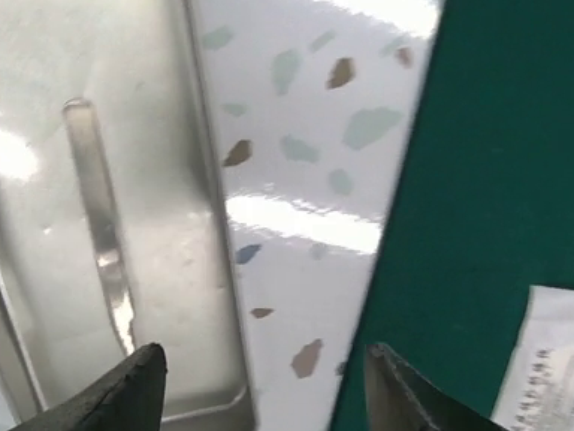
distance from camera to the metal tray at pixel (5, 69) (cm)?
19.7
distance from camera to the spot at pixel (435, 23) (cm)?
22.2
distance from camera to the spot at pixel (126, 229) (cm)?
22.2
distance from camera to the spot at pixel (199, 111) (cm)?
21.4
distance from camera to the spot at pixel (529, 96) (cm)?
23.9
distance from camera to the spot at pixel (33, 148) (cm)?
20.6
